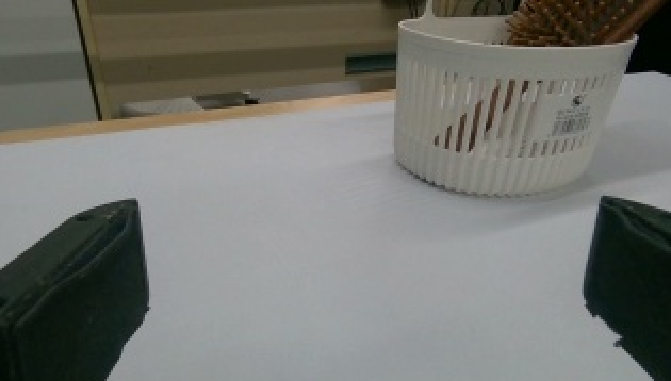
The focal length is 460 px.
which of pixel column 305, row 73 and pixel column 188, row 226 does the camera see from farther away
That would be pixel column 305, row 73.

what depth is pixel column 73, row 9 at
Looks like 117.9 cm.

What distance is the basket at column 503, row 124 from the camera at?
Close to 28.7 cm.

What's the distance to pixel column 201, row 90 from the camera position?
That's 144.1 cm.

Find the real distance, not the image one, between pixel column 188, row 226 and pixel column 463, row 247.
Roughly 16.1 cm in a straight line.

